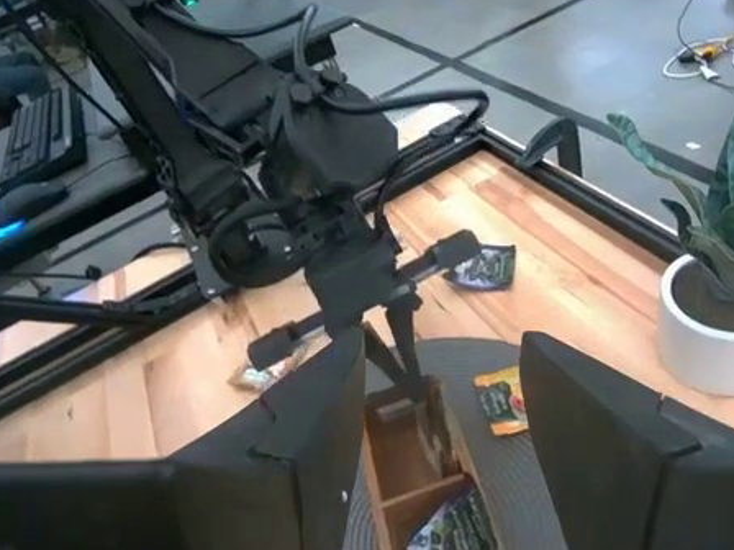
what in-plane offset gets the end effector aligned with the white pot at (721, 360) in the wrist cam view
No need to be exact. Answer: The gripper is lined up with the white pot once it moves 227 mm right and 148 mm down.
Robot, how far forward along the tool axis is the white pot from your fingertips? No need to be exact. Answer: The axial distance from the jaws to the white pot is 243 mm.
